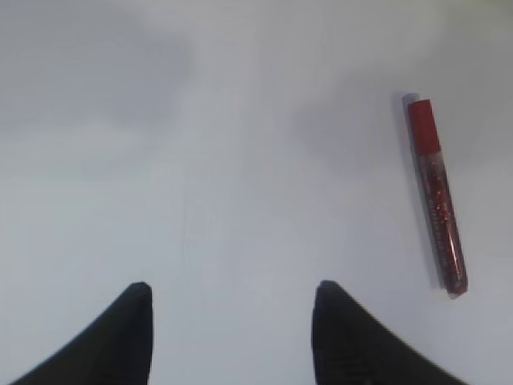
In gripper-forward terms, how far away is the red glitter glue tube near (x=424, y=131) from the tips, in millimeters? Number only.
163
Say the move that gets the fingers lined up with the red glitter glue tube near (x=424, y=131). (Unit: millimeters)
right 116 and up 13
